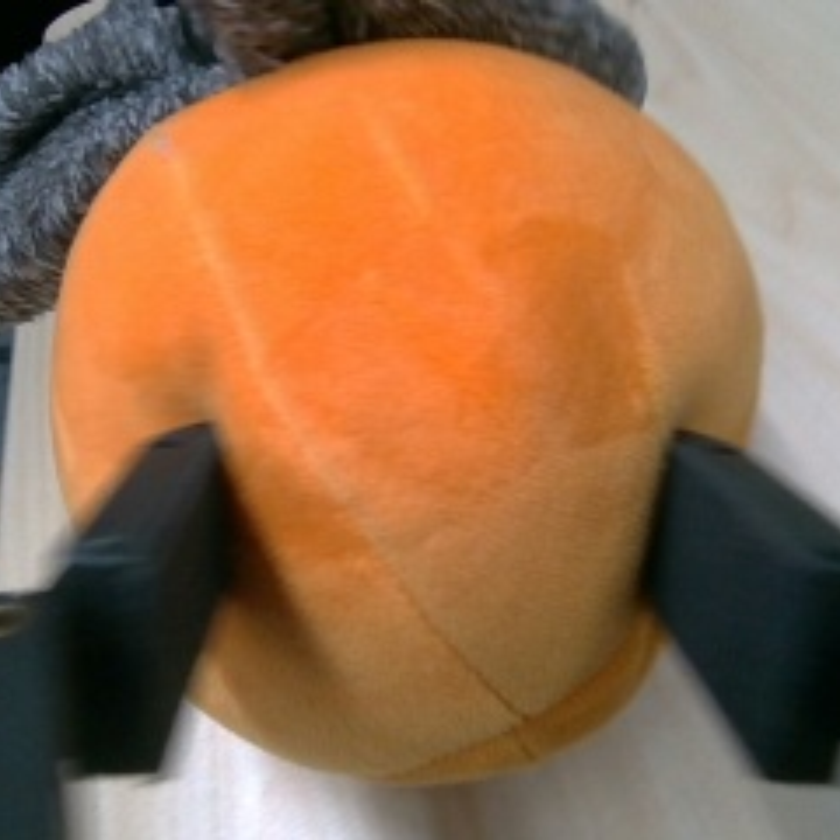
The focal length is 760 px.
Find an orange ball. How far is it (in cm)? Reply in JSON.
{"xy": [407, 383], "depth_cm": 8.3}
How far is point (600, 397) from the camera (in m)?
0.085
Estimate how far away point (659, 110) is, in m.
0.259
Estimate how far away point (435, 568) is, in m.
0.083
